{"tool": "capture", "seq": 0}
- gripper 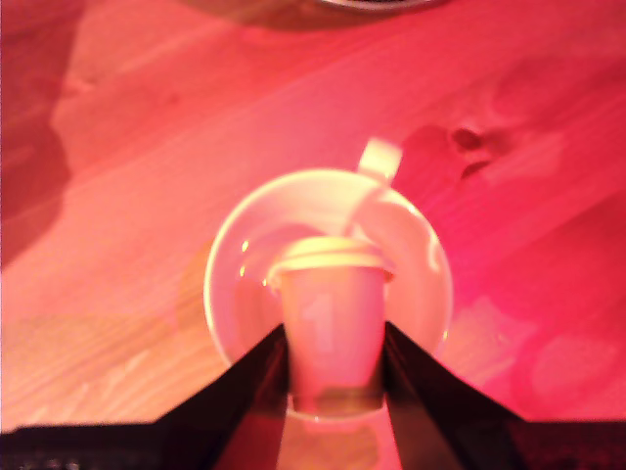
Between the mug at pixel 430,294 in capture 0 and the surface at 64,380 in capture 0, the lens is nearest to the mug at pixel 430,294 in capture 0.
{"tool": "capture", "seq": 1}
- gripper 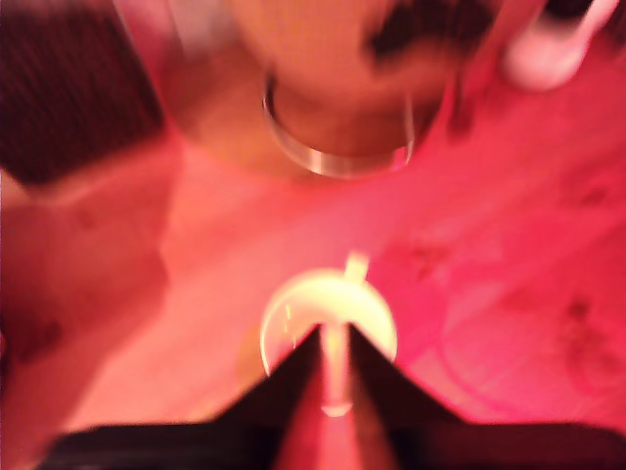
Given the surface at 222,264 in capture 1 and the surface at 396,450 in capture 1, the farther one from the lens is the surface at 222,264 in capture 1.
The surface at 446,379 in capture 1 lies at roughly 334 mm from the camera.
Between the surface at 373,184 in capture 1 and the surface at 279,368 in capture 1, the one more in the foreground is the surface at 279,368 in capture 1.
